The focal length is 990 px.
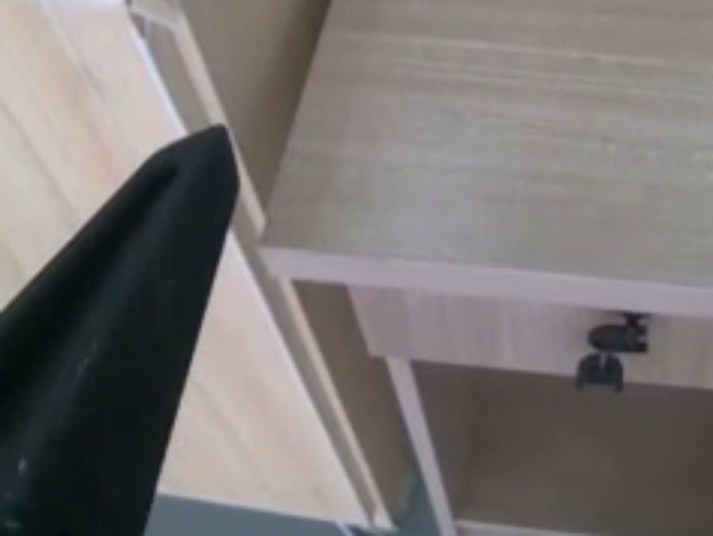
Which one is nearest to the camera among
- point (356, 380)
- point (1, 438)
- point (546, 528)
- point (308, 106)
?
point (1, 438)

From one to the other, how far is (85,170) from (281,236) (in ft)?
0.376

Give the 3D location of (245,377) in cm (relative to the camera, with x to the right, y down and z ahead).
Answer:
(-7.4, 7.6, 72.2)

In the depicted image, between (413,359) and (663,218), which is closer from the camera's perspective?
(663,218)

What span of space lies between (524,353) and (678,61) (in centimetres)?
17.5

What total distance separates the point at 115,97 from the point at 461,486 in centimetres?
61.4

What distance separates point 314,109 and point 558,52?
12.5cm

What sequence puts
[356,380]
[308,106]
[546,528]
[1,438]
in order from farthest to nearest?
[546,528] → [356,380] → [308,106] → [1,438]

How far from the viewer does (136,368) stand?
0.105 m

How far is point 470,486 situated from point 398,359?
0.403 m

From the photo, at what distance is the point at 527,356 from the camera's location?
0.534m

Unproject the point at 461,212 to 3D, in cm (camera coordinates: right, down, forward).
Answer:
(4.9, -2.5, 44.6)

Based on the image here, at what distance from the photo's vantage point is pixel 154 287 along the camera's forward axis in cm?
10.9

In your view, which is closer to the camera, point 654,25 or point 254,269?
point 654,25

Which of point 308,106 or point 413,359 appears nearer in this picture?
point 308,106

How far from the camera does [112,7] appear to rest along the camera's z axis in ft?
1.280

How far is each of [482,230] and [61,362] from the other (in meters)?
0.353

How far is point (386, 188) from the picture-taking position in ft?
1.504

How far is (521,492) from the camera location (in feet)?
3.179

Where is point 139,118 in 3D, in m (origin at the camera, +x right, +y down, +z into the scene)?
(-0.093, -0.066, 0.453)

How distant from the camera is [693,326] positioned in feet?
1.539

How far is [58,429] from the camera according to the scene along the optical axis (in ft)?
0.295

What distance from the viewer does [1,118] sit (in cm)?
48.3
